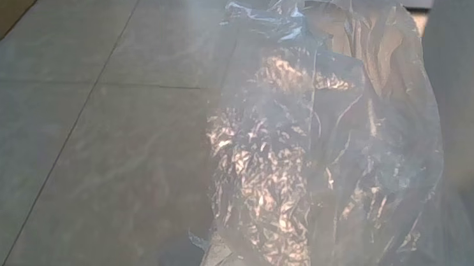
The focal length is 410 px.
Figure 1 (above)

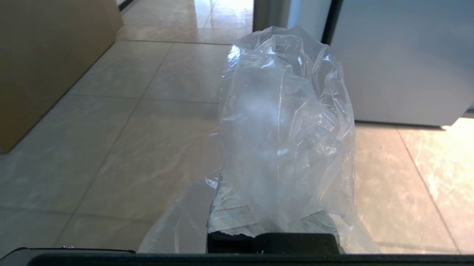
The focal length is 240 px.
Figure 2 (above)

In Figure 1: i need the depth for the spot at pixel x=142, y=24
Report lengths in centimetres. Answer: 151.2 cm
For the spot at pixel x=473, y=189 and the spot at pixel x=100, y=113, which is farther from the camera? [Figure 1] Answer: the spot at pixel x=100, y=113
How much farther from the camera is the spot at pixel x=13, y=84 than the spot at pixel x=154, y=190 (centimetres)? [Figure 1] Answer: 29.8 cm
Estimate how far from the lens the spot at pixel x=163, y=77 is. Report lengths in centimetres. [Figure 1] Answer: 127.2 cm
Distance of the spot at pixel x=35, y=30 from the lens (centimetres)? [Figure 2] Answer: 103.0 cm
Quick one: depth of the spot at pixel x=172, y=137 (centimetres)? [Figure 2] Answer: 101.4 cm
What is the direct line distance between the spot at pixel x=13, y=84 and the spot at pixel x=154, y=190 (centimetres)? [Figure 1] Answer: 62.9 cm
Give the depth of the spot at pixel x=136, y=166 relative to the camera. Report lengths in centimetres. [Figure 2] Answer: 90.5 cm
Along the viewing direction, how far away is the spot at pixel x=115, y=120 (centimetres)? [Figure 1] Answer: 112.7 cm
